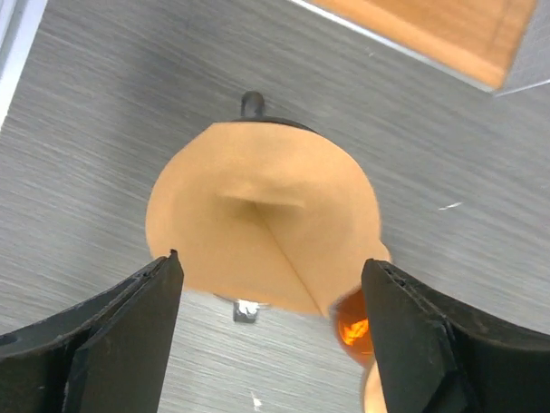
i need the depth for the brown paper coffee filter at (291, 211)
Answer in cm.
About 22.7 cm.
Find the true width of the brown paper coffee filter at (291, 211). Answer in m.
About 0.117 m.
